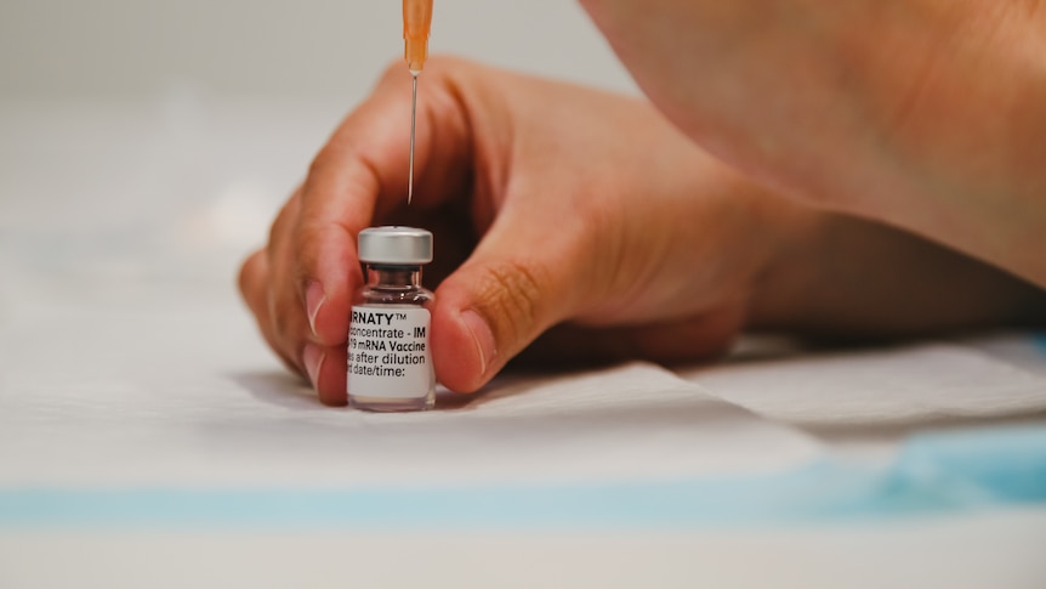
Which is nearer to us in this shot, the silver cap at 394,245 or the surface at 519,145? silver cap at 394,245
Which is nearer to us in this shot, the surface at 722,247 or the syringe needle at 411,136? syringe needle at 411,136
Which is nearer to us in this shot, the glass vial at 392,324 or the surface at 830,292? glass vial at 392,324
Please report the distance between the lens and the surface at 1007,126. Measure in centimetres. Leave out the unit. 31.3
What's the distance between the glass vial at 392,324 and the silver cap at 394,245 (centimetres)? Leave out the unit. 1.5
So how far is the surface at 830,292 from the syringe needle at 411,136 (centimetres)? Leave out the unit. 14.1
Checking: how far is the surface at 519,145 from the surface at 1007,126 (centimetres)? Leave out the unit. 10.6
